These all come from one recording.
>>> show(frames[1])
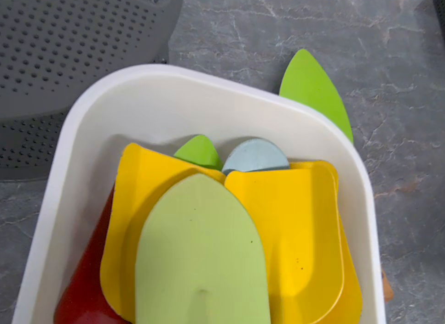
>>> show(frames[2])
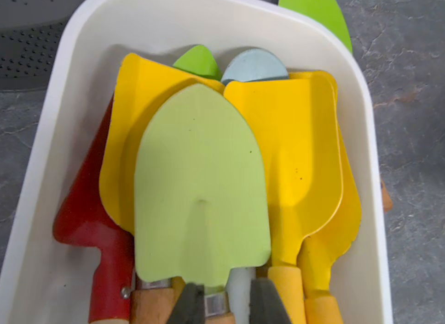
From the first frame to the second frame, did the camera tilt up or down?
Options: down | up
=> down
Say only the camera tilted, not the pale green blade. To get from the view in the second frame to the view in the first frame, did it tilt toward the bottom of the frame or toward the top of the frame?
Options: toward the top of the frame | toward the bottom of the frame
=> toward the top of the frame
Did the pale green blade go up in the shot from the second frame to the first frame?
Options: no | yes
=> no
